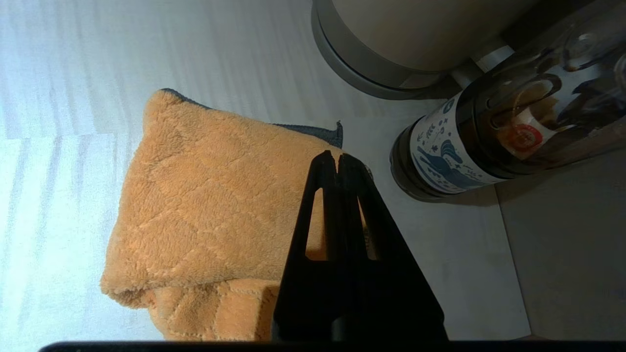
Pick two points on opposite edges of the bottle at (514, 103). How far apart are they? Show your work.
Physical size: about 5.6 cm
Edges: (498, 64), (543, 169)
Size in the image = sqrt((543 - 498)^2 + (169 - 64)^2) = 114 px
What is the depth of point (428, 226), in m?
0.259
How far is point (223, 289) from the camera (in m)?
0.192
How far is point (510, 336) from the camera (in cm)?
25.8
